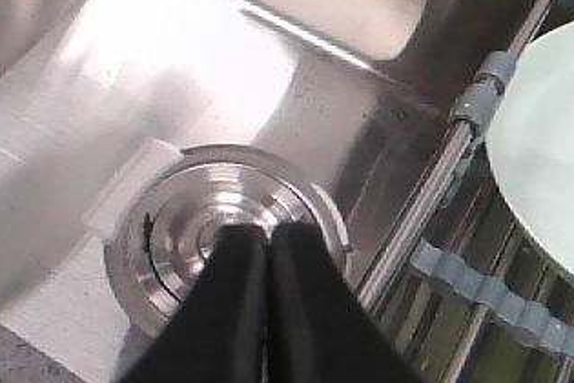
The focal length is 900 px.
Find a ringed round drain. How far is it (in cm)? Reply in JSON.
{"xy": [223, 185], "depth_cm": 53.0}
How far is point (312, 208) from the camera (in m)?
0.524
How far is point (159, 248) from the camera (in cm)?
50.2
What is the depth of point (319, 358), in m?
0.083
